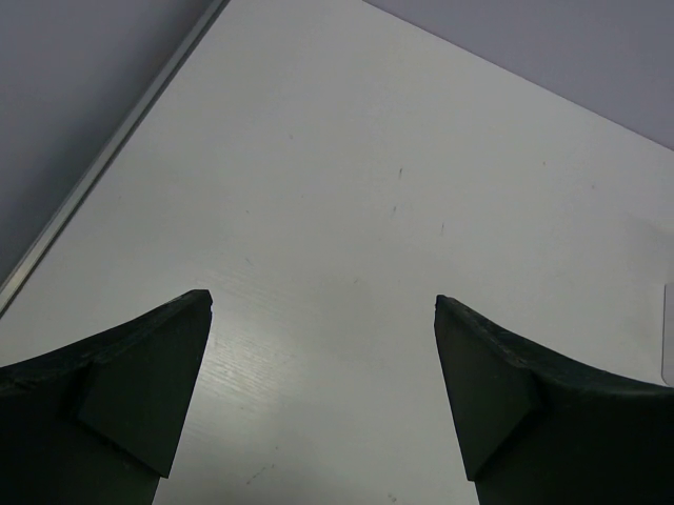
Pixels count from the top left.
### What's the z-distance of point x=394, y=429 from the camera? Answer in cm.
40.5 centimeters

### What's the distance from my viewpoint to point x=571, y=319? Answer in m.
0.498 meters

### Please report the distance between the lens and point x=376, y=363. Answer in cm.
42.4 centimeters

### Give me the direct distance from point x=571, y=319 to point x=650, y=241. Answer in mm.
199 millimeters

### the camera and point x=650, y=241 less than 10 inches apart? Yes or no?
No

